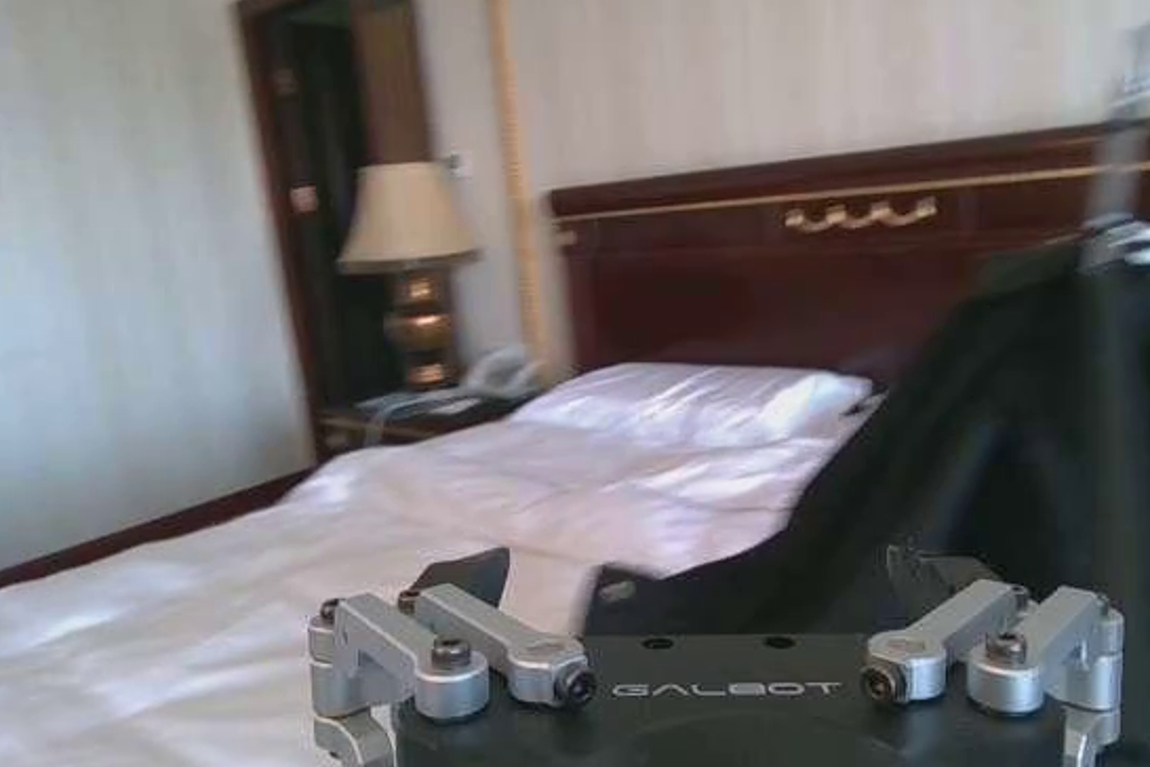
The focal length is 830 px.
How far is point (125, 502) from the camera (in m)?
3.265
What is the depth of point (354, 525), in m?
1.549
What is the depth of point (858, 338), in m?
2.047
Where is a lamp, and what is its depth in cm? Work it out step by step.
Location: (407, 230)
Edge pixels: (393, 343), (421, 164)
Apparent size = √((421 − 393)² + (343 − 164)²) = 181 px
Actual size ≈ 58.6 cm
Distance = focal length × actual size / apparent size = 830 × 58.6 / 181 = 268.7 cm
